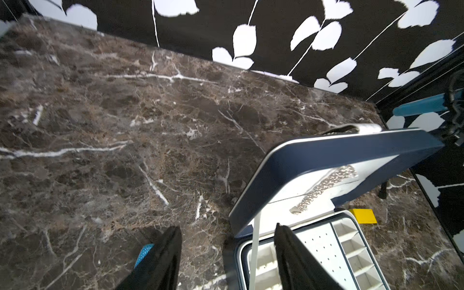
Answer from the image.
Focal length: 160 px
In image terms, the vertical direction the yellow block seen at column 365, row 215 must move to reach the marble seen at column 139, row 131 is up.
The marble seen at column 139, row 131 is placed, relative to the yellow block seen at column 365, row 215, to the left in this shot.
